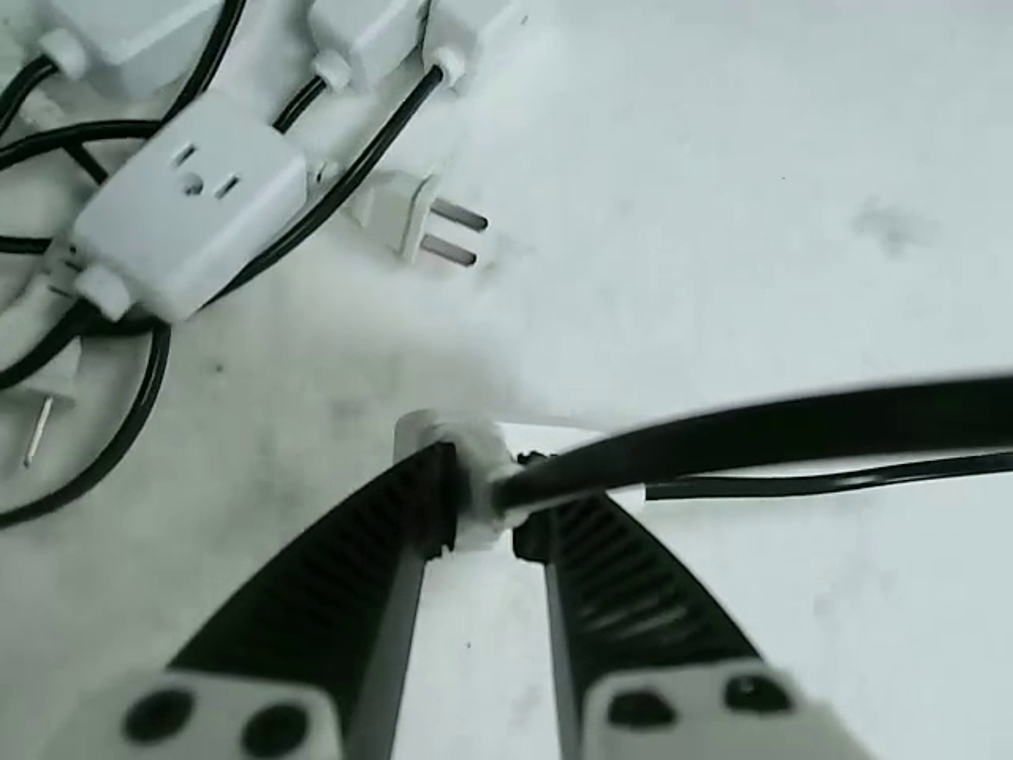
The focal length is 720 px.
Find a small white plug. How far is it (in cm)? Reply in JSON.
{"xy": [396, 206], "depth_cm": 19.6}
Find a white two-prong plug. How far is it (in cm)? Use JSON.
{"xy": [37, 309], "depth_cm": 17.0}
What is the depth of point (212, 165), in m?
0.164
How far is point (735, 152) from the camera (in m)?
0.245
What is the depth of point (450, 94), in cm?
22.2
